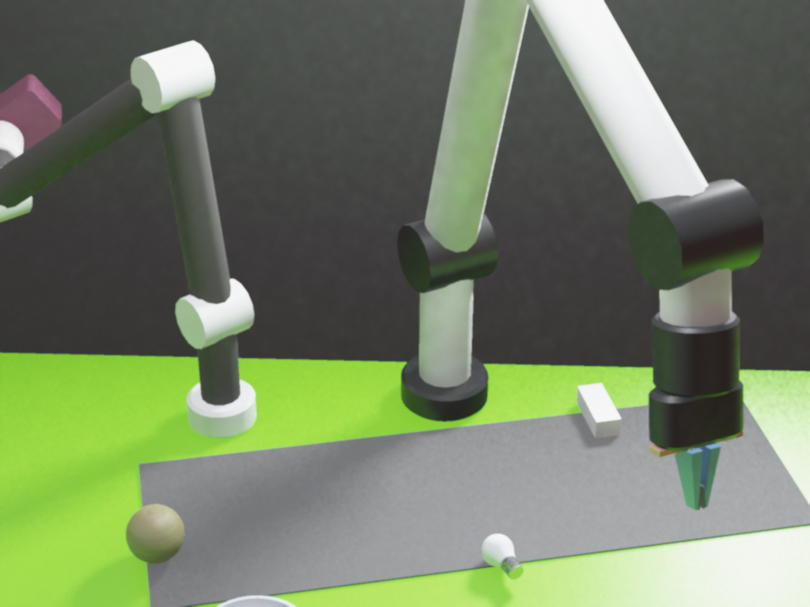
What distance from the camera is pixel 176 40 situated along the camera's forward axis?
189.9cm

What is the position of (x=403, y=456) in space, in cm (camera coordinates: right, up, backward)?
(-0.2, -16.3, -165.9)

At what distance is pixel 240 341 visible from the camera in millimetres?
2134

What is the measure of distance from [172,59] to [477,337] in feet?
2.443

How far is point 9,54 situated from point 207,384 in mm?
540

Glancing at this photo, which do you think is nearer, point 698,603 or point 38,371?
point 698,603

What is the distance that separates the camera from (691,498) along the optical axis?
1325 millimetres

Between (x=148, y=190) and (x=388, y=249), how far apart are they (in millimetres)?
321

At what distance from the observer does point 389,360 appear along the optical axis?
2142 mm

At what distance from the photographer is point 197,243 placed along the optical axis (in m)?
1.584

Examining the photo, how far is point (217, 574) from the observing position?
150.4 centimetres

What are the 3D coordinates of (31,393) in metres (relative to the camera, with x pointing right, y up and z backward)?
(-0.421, -0.102, -1.756)

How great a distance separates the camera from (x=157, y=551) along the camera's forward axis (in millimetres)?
1486

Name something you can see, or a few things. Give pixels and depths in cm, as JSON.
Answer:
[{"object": "bulb", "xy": [501, 556], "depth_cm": 149.2}, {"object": "ball", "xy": [154, 533], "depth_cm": 148.2}]

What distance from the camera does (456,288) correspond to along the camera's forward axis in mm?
1643

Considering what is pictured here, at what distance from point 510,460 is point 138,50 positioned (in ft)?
2.279

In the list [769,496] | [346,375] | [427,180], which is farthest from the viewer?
[427,180]

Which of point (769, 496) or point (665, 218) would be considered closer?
point (665, 218)
